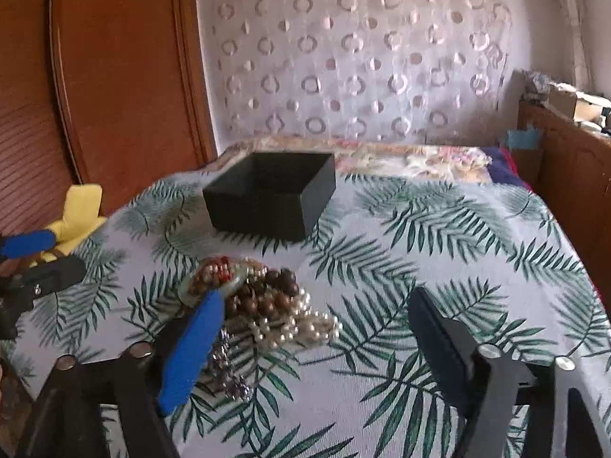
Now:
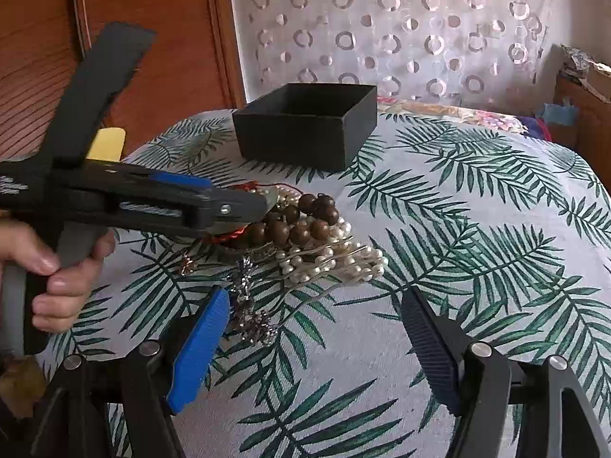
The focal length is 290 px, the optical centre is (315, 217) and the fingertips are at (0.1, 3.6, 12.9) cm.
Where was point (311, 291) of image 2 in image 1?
[279, 354]
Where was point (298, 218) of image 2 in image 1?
[265, 290]
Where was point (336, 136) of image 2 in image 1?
[296, 212]
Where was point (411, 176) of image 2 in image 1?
[365, 241]
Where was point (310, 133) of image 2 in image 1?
[273, 210]
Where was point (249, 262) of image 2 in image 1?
[226, 333]
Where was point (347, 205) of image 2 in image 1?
[307, 274]
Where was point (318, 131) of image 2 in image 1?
[280, 208]
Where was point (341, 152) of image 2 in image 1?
[301, 226]
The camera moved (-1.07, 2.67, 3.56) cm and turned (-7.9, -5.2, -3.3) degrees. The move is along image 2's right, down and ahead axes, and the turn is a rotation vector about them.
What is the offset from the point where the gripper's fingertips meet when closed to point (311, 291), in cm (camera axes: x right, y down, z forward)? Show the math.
In image 1: (279, 354)
Lens distortion: too large to triangulate
Depth ≈ 17.5 cm
Right of the camera = (x − centre x) × depth / focal length = (311 − 315) × 17.5 / 290 = -0.2 cm
Down from the camera = (y − centre y) × depth / focal length = (291 − 217) × 17.5 / 290 = 4.5 cm
Offset = (right, down, depth) − fingertips = (-0.2, 4.5, 17.5) − (0.1, 3.6, 12.9) = (-0.3, 0.9, 4.6) cm
Between the fingers? no
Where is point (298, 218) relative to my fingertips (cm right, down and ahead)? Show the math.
In image 1: (265, 290)
Lens distortion: too large to triangulate
Depth ≈ 21.6 cm
Right of the camera = (x − centre x) × depth / focal length = (298 − 315) × 21.6 / 290 = -1.3 cm
Down from the camera = (y − centre y) × depth / focal length = (218 − 217) × 21.6 / 290 = 0.1 cm
Offset = (right, down, depth) − fingertips = (-1.3, 0.1, 21.6) − (0.1, 3.6, 12.9) = (-1.4, -3.5, 8.7) cm
Between the fingers? no
